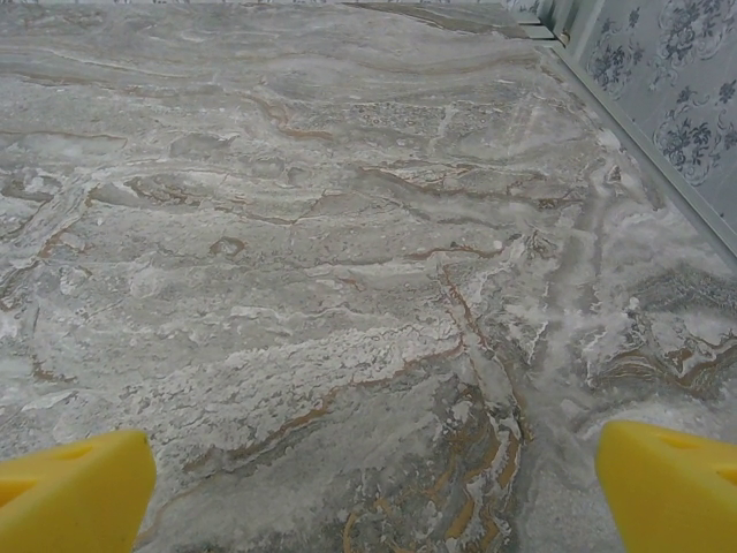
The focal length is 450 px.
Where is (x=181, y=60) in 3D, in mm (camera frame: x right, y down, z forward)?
(-126, -144, 297)

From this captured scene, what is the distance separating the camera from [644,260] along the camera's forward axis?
213 millimetres

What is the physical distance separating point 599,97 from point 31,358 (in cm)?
38.8

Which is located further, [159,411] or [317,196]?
[317,196]

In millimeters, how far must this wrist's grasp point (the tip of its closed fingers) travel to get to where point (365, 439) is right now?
61

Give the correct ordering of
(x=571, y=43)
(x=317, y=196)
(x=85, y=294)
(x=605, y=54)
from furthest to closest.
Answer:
(x=571, y=43), (x=605, y=54), (x=317, y=196), (x=85, y=294)

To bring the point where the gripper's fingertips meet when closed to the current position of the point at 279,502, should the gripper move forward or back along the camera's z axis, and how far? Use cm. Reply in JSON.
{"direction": "forward", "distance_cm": 4.5}

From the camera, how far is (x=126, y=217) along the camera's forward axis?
20.7cm

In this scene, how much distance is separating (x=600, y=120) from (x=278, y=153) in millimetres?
207

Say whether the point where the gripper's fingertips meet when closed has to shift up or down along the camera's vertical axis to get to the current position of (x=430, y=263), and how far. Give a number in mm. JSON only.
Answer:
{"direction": "up", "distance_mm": 42}

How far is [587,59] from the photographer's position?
0.428m

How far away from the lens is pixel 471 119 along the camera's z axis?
0.912 ft

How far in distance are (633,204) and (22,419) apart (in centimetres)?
28.5

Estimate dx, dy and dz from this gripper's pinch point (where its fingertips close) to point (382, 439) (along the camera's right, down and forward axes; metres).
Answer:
(0.003, 0.020, 0.059)

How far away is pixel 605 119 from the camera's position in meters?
0.290

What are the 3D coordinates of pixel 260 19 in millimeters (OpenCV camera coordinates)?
(-84, -199, 345)

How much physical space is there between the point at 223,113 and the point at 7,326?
0.517ft

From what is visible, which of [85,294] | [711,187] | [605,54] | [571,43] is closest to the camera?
[85,294]

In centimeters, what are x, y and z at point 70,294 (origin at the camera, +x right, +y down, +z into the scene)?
(-12.0, 0.7, 17.9)

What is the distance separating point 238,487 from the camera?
14.0 centimetres

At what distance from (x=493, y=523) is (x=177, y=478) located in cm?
9.9

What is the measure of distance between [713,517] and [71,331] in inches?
7.63

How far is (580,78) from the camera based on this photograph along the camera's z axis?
1.169 ft

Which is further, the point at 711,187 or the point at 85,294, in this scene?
the point at 711,187

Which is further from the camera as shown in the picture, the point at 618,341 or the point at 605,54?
the point at 605,54

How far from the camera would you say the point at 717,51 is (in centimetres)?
29.8

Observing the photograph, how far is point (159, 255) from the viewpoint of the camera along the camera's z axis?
0.195 meters
